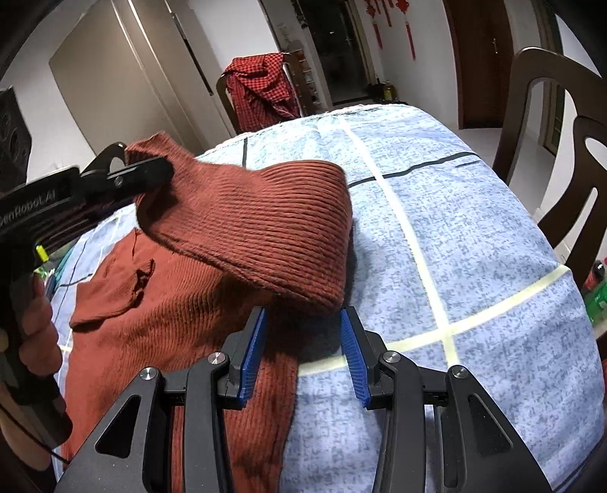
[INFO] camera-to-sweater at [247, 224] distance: 12 cm
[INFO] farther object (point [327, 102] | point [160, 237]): point [327, 102]
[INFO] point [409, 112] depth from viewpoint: 28 cm
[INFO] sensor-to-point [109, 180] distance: 9 cm
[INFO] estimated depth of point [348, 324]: 10 cm
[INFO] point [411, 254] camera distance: 15 cm
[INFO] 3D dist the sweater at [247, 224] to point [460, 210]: 16 cm
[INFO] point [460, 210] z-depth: 15 cm
